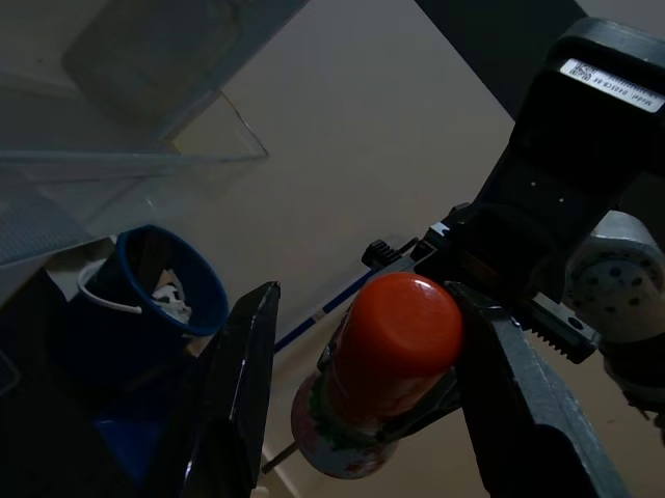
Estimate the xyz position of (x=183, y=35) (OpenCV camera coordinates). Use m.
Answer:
(-0.109, -0.148, 0.292)

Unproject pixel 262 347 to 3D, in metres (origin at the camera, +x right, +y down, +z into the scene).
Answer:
(-0.015, 0.020, 0.084)

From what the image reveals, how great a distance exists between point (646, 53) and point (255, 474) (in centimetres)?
15.0

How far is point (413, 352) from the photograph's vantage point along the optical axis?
8.5 centimetres

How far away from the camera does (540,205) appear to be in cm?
15.1

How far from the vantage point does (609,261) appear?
22.7 centimetres

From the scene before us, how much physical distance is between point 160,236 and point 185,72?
26.06 inches

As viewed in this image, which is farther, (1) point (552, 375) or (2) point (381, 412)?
(2) point (381, 412)

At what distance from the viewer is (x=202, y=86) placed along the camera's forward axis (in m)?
0.34

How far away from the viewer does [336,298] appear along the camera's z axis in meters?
0.94

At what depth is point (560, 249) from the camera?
0.15 meters

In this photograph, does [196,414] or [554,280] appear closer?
[196,414]

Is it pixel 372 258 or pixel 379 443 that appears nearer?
pixel 379 443

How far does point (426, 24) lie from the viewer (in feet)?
2.98

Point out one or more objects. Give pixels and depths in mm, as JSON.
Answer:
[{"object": "orange cap", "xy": [404, 319], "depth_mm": 88}]

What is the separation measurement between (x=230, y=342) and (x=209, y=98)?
31.8cm

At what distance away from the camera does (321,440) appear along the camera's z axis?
0.395 ft
